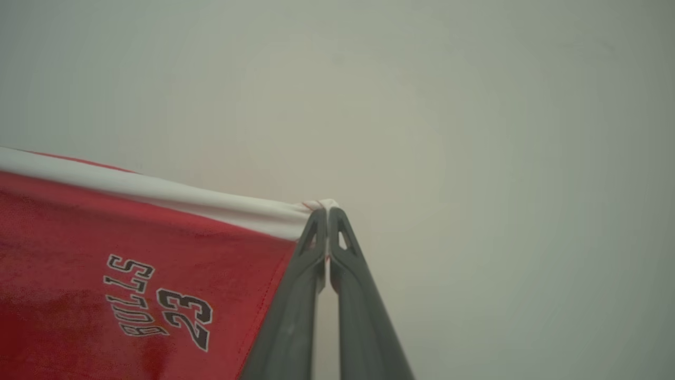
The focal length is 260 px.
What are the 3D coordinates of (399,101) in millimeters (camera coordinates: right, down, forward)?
(72, -127, 300)

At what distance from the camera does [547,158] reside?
27.3 cm

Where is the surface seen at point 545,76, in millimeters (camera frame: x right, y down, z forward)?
(222, -144, 267)

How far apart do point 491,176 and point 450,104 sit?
0.093 metres

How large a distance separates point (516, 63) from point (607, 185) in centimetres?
16.2

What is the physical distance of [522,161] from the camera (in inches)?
10.93

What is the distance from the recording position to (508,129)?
27.8cm

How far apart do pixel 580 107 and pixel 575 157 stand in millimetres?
52

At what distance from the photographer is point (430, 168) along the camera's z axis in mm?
299

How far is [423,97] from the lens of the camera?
0.965ft

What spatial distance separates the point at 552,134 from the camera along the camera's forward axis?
27.0 centimetres

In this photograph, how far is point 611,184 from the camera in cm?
25.9

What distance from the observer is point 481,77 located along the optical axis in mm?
279
